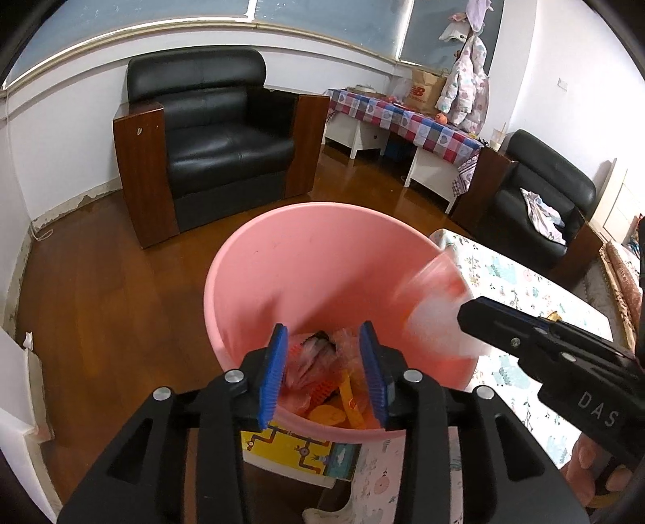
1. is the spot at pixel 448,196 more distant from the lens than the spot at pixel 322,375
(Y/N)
Y.
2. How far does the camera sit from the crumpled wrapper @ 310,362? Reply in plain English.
The range from the camera to the crumpled wrapper @ 310,362 is 0.328 m.
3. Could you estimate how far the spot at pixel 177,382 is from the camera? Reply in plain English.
Measured from the camera, the spot at pixel 177,382 is 0.538 m away.
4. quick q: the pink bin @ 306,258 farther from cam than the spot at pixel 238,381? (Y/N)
Y.
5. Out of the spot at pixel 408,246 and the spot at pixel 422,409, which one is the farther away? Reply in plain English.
Comparing how far the spot at pixel 408,246 and the spot at pixel 422,409 are from the camera, the farther is the spot at pixel 408,246.
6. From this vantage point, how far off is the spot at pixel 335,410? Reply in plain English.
The spot at pixel 335,410 lies at roughly 0.274 m from the camera.
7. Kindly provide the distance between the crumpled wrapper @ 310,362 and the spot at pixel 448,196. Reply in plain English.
Taking depth into account, the crumpled wrapper @ 310,362 and the spot at pixel 448,196 are 1.498 m apart.
